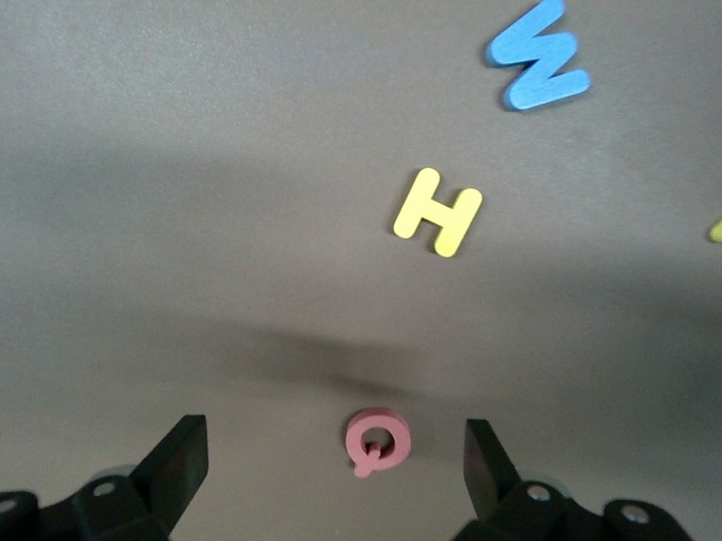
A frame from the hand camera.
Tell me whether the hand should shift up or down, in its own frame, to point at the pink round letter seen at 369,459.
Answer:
down
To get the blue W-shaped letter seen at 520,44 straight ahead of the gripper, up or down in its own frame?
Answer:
up
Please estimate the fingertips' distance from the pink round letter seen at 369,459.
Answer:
67 mm
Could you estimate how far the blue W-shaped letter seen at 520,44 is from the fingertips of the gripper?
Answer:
170 mm
